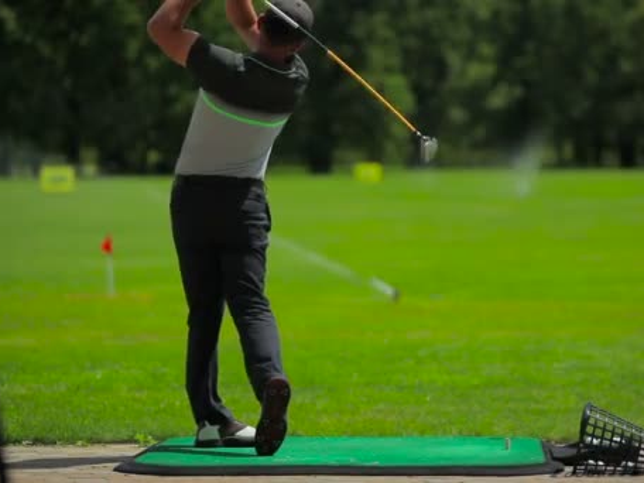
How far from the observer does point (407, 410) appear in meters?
11.0

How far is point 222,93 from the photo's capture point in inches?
298

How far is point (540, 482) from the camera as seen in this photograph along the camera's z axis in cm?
698

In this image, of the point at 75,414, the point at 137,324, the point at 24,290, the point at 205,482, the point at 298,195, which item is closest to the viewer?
the point at 205,482

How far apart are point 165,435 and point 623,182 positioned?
67.8 meters

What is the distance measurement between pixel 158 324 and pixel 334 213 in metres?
30.4

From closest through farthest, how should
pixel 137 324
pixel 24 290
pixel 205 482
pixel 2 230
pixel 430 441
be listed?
pixel 205 482, pixel 430 441, pixel 137 324, pixel 24 290, pixel 2 230

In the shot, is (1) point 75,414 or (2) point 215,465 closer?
(2) point 215,465

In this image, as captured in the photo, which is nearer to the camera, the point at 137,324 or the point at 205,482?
the point at 205,482

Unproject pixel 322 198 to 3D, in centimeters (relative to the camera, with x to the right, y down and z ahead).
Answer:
(3, -155, 5980)

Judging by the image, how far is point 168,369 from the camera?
45.1 ft

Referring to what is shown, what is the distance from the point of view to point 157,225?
43238mm

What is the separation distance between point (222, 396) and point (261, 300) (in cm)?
435

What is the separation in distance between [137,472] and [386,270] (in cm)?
2108

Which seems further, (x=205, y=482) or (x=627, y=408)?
(x=627, y=408)

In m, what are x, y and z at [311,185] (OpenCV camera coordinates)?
(-0.47, -2.48, 73.97)

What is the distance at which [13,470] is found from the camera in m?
7.56

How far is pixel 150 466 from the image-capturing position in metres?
7.31

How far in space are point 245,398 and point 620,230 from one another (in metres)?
30.0

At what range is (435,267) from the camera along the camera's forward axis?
28883 mm

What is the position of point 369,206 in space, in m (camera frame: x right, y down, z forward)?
(1.53, -1.12, 53.85)

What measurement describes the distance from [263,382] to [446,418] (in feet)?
10.7

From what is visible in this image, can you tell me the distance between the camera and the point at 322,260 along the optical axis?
30.8m
